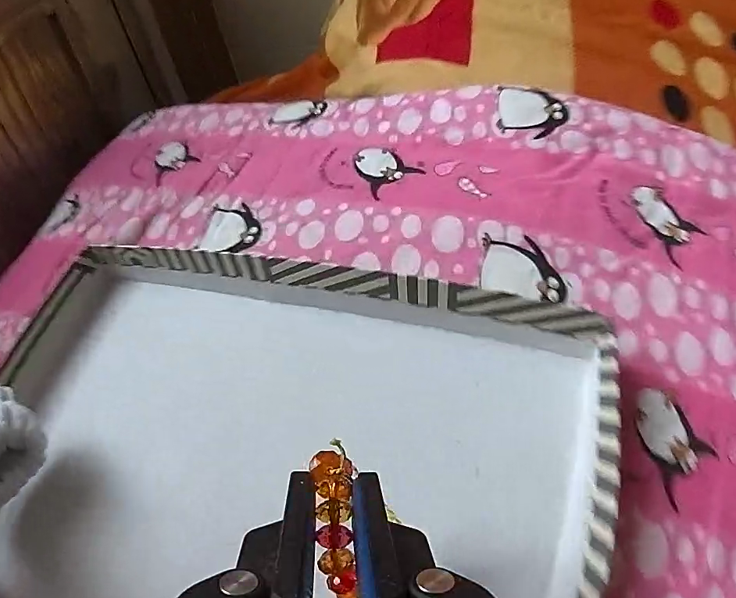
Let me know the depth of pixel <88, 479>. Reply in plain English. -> Close to 0.213 meters.
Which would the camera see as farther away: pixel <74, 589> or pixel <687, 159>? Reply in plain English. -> Pixel <687, 159> is farther.
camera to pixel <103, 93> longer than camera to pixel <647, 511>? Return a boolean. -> True
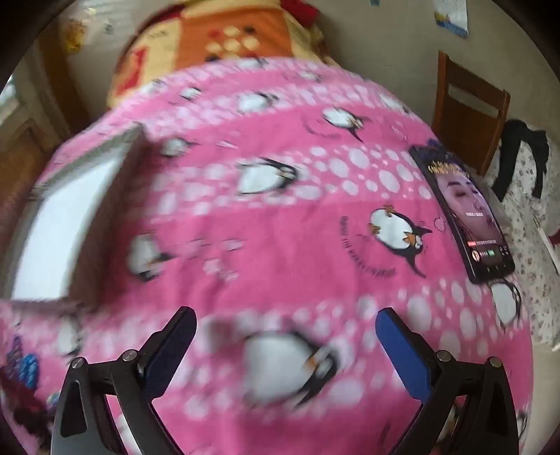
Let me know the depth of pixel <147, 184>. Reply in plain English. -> Close to 0.178 meters.
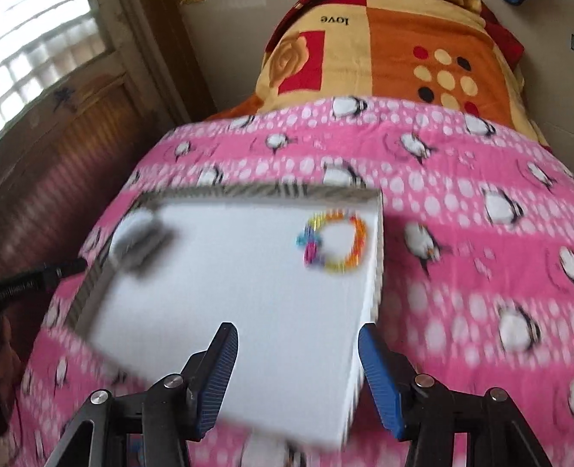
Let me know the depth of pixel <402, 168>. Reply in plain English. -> Close to 0.284 meters.
